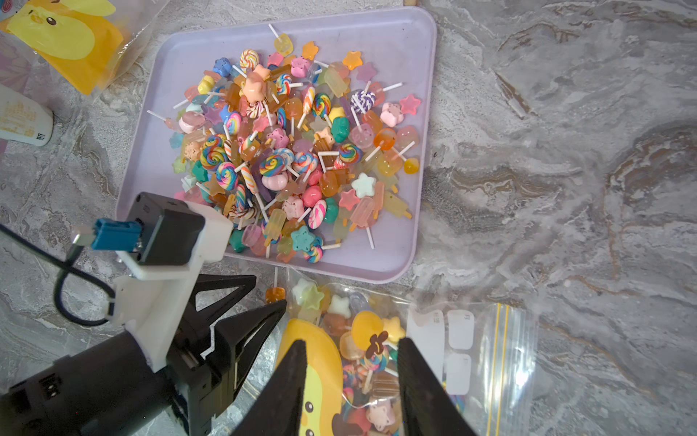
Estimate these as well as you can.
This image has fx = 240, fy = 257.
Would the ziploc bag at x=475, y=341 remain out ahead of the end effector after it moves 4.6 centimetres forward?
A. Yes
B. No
A. Yes
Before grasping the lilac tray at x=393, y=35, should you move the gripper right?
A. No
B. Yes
B. Yes
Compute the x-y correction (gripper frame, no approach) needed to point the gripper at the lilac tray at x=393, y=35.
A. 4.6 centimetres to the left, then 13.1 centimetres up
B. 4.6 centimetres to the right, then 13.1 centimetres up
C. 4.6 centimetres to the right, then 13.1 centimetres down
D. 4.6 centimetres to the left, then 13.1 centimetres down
B. 4.6 centimetres to the right, then 13.1 centimetres up
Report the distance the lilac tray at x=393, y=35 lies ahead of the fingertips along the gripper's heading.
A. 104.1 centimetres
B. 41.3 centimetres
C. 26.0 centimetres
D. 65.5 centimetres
C. 26.0 centimetres
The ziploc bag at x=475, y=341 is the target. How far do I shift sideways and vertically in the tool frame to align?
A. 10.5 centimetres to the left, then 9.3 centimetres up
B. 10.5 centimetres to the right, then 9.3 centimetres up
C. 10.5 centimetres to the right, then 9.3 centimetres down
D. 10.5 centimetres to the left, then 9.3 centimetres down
C. 10.5 centimetres to the right, then 9.3 centimetres down
